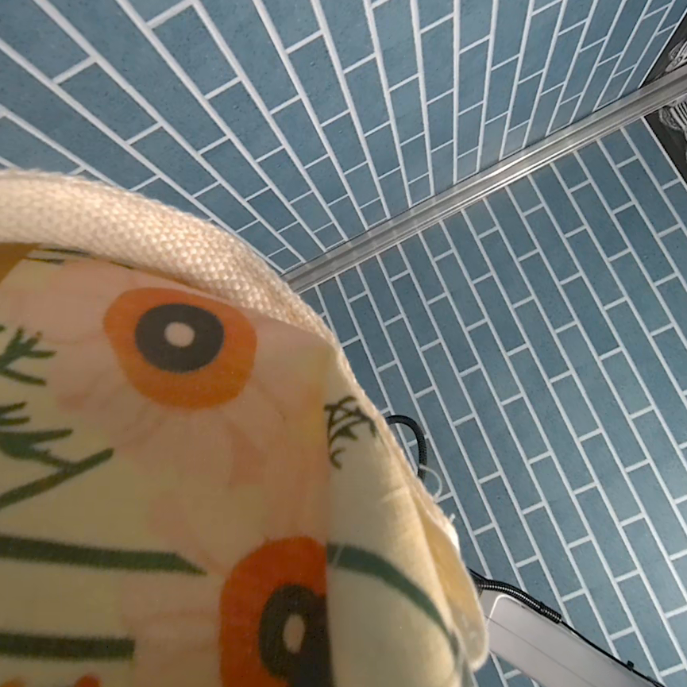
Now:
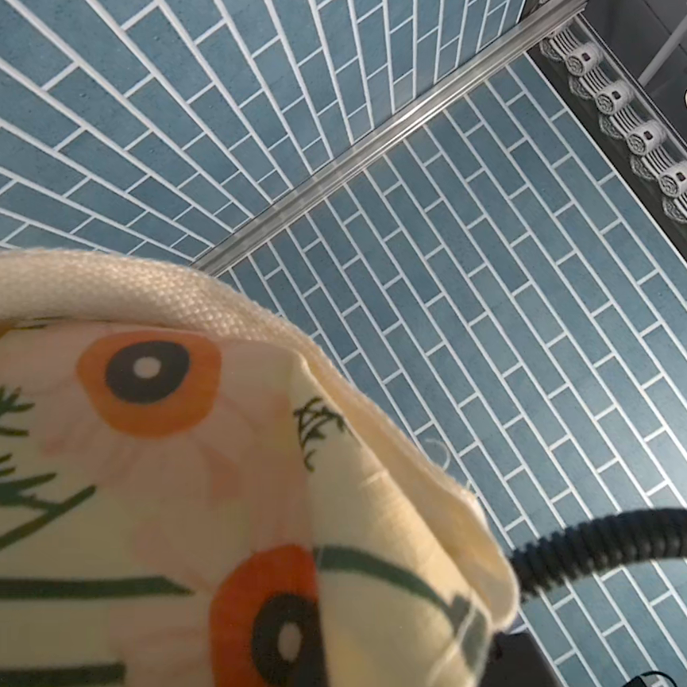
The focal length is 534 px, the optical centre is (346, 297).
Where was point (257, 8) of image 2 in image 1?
[406, 46]
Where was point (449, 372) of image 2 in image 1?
[524, 425]
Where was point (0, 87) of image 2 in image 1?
[171, 92]
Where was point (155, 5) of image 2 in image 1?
[320, 34]
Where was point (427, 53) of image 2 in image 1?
[547, 106]
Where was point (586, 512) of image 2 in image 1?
[652, 599]
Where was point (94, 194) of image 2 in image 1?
[219, 199]
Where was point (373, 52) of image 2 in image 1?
[498, 99]
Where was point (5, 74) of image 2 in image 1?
[179, 80]
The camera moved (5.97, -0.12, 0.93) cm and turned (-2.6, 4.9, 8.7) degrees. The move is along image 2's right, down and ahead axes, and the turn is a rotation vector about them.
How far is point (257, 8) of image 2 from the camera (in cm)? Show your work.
Match in image 1: (406, 46)
Lens distortion: small, but non-square pixels can throw off triangulation
Depth ≈ 49.6 cm
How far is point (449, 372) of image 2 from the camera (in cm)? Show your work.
Match in image 1: (524, 425)
Lens distortion: small, but non-square pixels can throw off triangulation
Depth ≈ 82.1 cm
